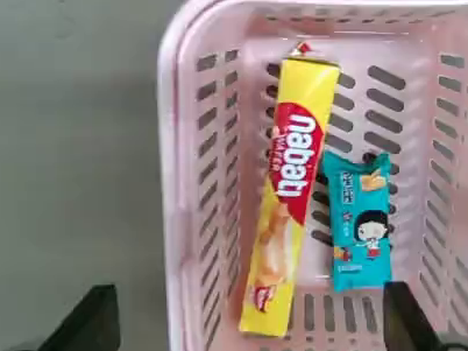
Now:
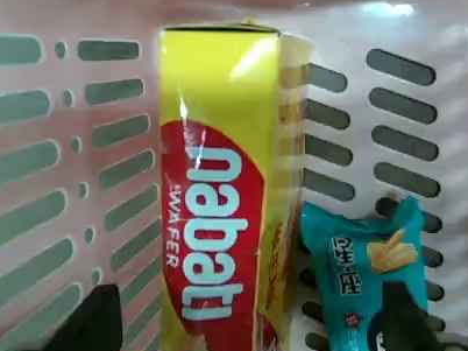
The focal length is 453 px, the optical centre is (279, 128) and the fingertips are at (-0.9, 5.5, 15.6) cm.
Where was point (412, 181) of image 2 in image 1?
[385, 144]
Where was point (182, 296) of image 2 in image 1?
[278, 184]
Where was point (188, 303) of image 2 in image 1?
[281, 188]
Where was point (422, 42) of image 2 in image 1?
[400, 65]
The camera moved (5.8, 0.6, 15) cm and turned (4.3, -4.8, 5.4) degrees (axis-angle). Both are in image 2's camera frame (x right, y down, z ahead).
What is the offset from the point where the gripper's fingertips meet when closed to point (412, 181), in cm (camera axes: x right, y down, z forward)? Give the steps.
In image 1: (385, 144)
Lens distortion: small
Without the rotation = (385, 144) rotated by (-4.3, 4.8, -5.4) degrees = (429, 167)
Disparity in x = 429 - 412 = 17 px
Pixels from centre = 429 - 279 = 150 px
Depth = (focal length · move right - pixels from centre · move ahead) / disparity = (453 · 5.8 - 150 · 15) / 17 = (2627.4 - 2250) / 17 = 377.4 / 17 = 22.2 cm
Right of the camera = (x - centre x) · depth / focal length = (412 - 279) · 22.2 / 453 = 6.5 cm
Down from the camera = (y - centre y) · depth / focal length = (181 - 128) · 22.2 / 453 = 2.6 cm
Offset = (right, down, depth) - fingertips = (6.5, 2.6, 22.2) - (-0.9, 5.5, 15.6) = (7.4, -2.9, 6.6) cm
Between the fingers? no
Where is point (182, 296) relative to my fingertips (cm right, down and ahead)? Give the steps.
In image 1: (278, 184)
Lens distortion: small
Without the rotation = (278, 184) rotated by (-4.3, 4.8, -5.4) degrees = (323, 217)
Disparity in x = 323 - 182 = 141 px
Pixels from centre = 323 - 279 = 44 px
Depth = (focal length · move right - pixels from centre · move ahead) / disparity = (453 · 5.8 - 44 · 15) / 141 = (2627.4 - 660) / 141 = 1967.4 / 141 = 14.0 cm
Right of the camera = (x - centre x) · depth / focal length = (182 - 279) · 14.0 / 453 = -3.0 cm
Down from the camera = (y - centre y) · depth / focal length = (296 - 128) · 14.0 / 453 = 5.2 cm
Offset = (right, down, depth) - fingertips = (-3.0, 5.2, 14.0) - (-0.9, 5.5, 15.6) = (-2.1, -0.3, -1.6) cm
Between the fingers? maybe
